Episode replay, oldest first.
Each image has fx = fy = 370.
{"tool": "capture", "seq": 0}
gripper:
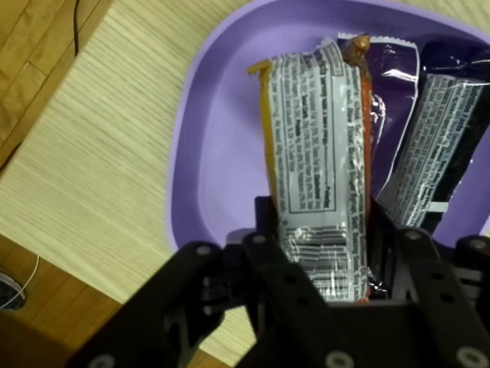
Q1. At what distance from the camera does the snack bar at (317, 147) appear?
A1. 143 mm

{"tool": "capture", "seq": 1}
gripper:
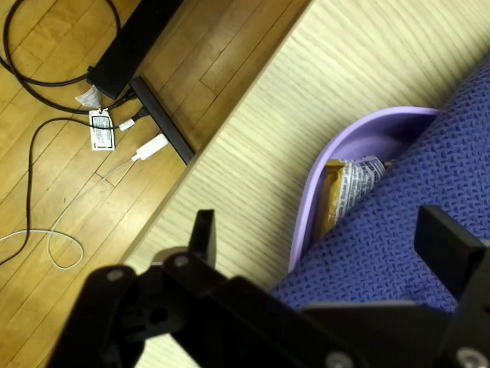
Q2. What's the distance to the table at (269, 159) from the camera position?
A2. 227 mm

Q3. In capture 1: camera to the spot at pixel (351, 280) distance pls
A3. 181 mm

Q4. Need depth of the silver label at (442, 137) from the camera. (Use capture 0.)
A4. 189 mm

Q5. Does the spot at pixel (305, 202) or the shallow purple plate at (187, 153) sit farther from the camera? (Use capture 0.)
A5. The shallow purple plate at (187, 153)

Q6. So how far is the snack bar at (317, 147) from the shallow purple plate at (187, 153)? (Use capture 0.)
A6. 87 mm

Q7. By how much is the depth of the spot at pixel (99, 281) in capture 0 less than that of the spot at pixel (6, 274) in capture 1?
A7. 606 mm

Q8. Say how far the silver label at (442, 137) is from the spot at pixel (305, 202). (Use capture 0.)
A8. 92 mm

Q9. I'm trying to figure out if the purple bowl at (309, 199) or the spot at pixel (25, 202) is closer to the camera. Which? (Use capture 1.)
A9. The purple bowl at (309, 199)

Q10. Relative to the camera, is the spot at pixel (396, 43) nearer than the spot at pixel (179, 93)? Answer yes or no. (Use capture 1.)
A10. Yes

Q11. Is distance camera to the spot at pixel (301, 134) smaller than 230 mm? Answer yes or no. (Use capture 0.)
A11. Yes

